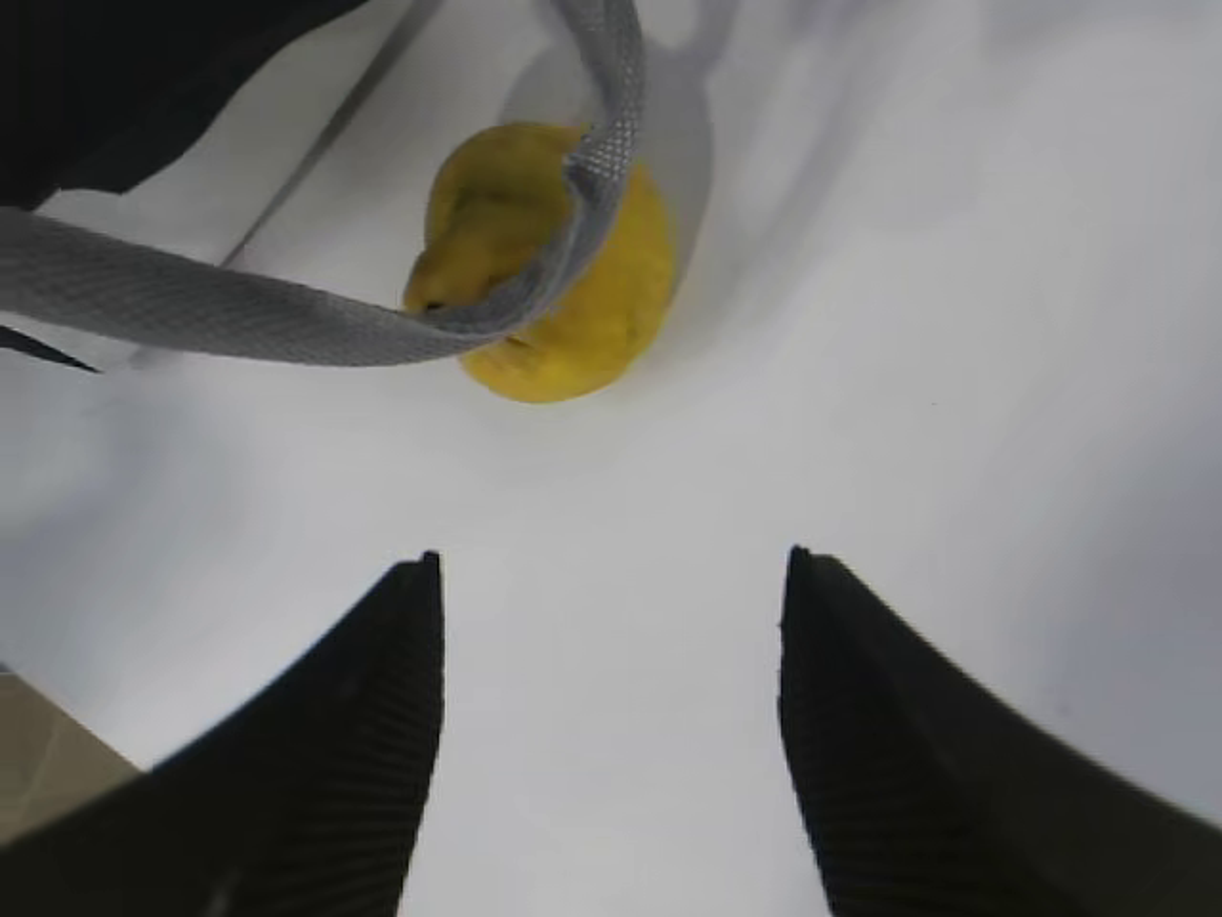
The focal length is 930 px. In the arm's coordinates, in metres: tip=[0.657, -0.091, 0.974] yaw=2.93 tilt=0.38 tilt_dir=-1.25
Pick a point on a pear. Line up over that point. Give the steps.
Pear: pixel (575, 323)
Going straight down, the gripper lands at: (704, 449)
Gap right in the picture ~ -0.030 m
Gap up in the picture ~ 0.039 m
Picture right, in the arm's axes = (cos(yaw), sin(yaw)) = (cos(2.93), sin(2.93)) = (-0.978, 0.210)
Picture up, in the arm's axes = (-sin(yaw), cos(yaw)) = (-0.210, -0.978)
Move = gap right * picture right + gap up * picture up = -0.030 * (-0.978, 0.210) + 0.039 * (-0.210, -0.978) = (0.021, -0.044) m
Goal = tip + move = (0.657, -0.091) + (0.021, -0.044) = (0.678, -0.135) m
Distance to move = sqrt(0.021**2 + (-0.044)**2) = 0.049 m
Lined up before moving (within 0.02 m)? 0.049 >= 0.02, so no
